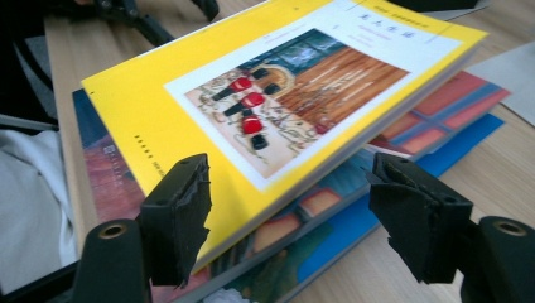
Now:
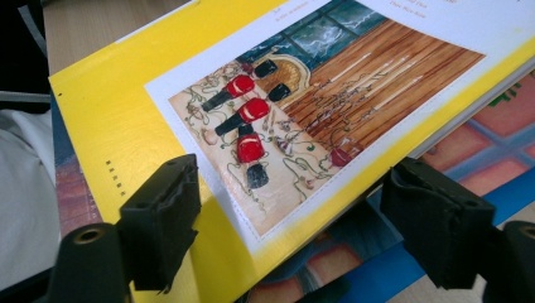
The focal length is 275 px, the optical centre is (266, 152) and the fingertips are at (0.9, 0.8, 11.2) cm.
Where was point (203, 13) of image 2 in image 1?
[209, 37]
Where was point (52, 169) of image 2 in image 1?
[53, 176]
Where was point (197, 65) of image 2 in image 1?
[206, 71]
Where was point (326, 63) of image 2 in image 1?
[305, 71]
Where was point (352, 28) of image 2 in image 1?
[322, 50]
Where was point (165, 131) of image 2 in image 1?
[182, 116]
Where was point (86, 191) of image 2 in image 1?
[112, 165]
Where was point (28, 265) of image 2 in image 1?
[33, 260]
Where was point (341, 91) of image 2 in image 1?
[318, 89]
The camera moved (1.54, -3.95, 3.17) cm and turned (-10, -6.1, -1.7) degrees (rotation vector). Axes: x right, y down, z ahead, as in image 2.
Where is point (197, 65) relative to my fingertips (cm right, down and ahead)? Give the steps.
Match in image 1: (206, 71)
Lens distortion: small
Corrected for the turn = (206, 71) rotated by (10, 6.1, 1.7) degrees = (236, 16)
Disparity in y = 16 - 65 = -49 px
Pixels from centre = 16 - 152 = -136 px
Depth = (focal length * move down - pixels from centre * move ahead) / disparity = (275 * (-3.95) - (-136) * 3.17) / (-49) = (-1086.25 - (-431.12)) / (-49) = -655.13 / (-49) = 13.4 cm
Right of the camera = (x - centre x) * depth / focal length = (197 - 266) * 13.4 / 275 = -3.4 cm
Down from the camera = (y - centre y) * depth / focal length = (65 - 152) * 13.4 / 275 = -4.2 cm
From the fingertips = (right, down, depth) - fingertips = (-3.4, -4.2, 13.4) - (0.9, 0.8, 11.2) = (-4.3, -5.0, 2.2) cm
Would closing now pinch that exact spot? no
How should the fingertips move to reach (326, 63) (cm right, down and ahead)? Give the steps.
Match in image 1: (305, 71)
Lens distortion: small
Corrected for the turn = (305, 71) rotated by (10, 6.1, 1.7) degrees = (343, 15)
Disparity in y = 15 - 63 = -48 px
Pixels from centre = 15 - 152 = -137 px
Depth = (focal length * move down - pixels from centre * move ahead) / disparity = (275 * (-3.95) - (-137) * 3.17) / (-48) = (-1086.25 - (-434.29)) / (-48) = -651.96 / (-48) = 13.6 cm
Right of the camera = (x - centre x) * depth / focal length = (326 - 266) * 13.6 / 275 = 3.0 cm
Down from the camera = (y - centre y) * depth / focal length = (63 - 152) * 13.6 / 275 = -4.4 cm
From the fingertips = (right, down, depth) - fingertips = (3.0, -4.4, 13.6) - (0.9, 0.8, 11.2) = (2.1, -5.2, 2.4) cm
Would closing now pinch that exact spot? no
